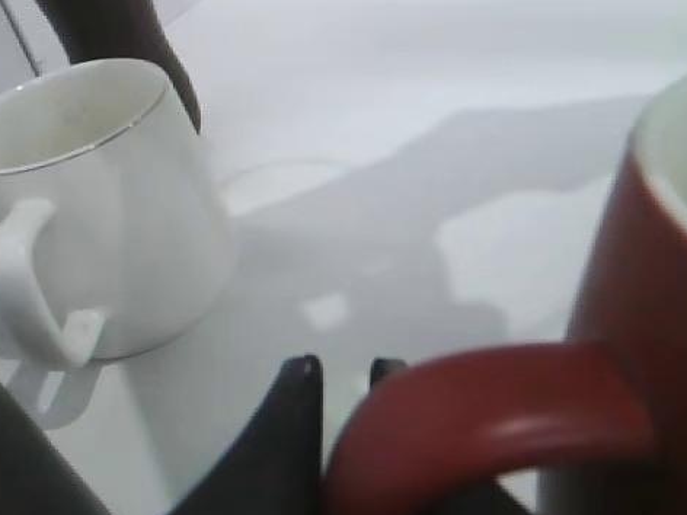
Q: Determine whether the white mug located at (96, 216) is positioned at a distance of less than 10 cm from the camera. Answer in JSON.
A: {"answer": false}
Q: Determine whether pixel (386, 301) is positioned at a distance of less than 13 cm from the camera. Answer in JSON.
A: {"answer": false}
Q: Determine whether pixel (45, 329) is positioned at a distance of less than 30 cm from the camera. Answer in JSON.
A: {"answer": true}
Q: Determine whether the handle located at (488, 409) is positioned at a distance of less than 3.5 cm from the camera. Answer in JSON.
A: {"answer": false}
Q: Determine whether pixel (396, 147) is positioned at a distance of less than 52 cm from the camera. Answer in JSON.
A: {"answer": true}
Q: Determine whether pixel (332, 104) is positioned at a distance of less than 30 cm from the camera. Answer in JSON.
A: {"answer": false}
